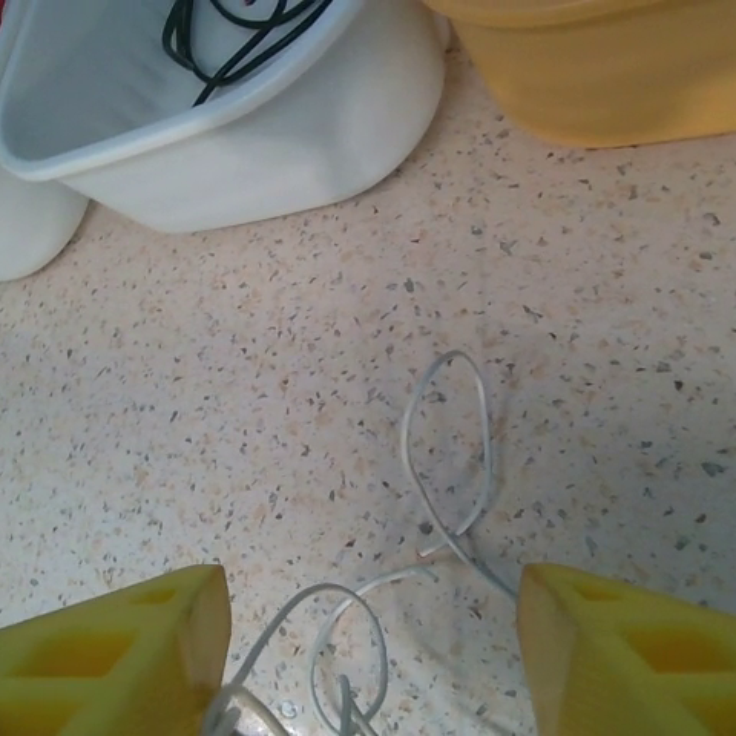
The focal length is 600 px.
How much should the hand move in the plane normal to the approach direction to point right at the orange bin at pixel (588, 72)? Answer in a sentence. Move 4.9 centimeters to the right and 7.4 centimeters up.
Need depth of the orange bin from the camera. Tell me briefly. Approximately 13.5 centimeters.
